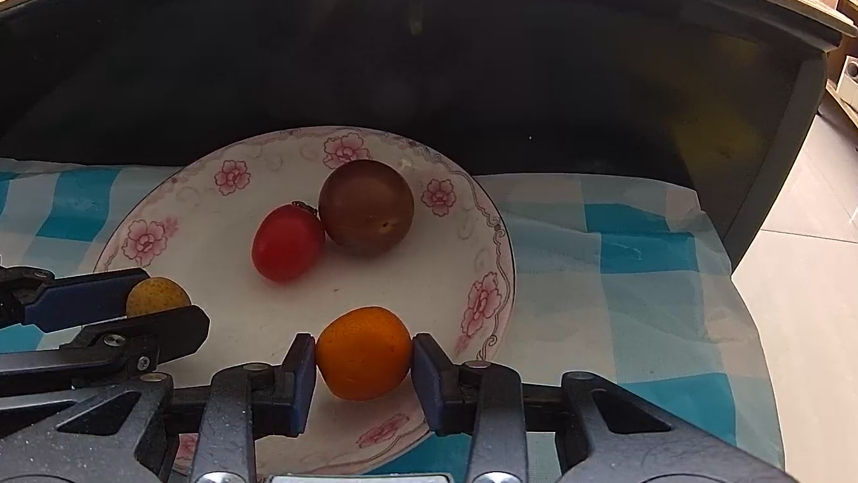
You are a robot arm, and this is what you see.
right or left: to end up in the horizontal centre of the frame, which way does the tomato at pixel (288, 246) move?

Right.

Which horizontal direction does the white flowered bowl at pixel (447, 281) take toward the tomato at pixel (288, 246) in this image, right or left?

Left.

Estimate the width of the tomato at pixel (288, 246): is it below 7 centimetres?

Yes.

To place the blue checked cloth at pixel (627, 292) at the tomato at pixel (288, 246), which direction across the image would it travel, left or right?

Left.

